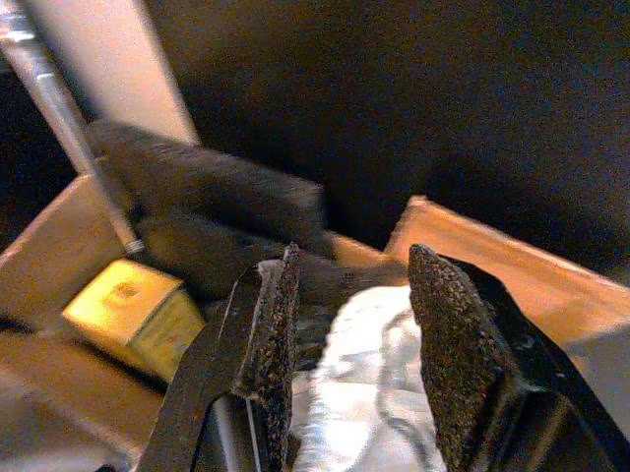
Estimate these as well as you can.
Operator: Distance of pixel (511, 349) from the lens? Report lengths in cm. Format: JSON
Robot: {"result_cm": 6.5}
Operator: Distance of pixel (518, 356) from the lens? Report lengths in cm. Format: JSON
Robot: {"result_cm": 6.4}
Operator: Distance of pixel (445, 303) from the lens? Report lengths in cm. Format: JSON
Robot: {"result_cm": 8.5}
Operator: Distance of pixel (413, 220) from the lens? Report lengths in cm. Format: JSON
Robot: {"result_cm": 28.1}
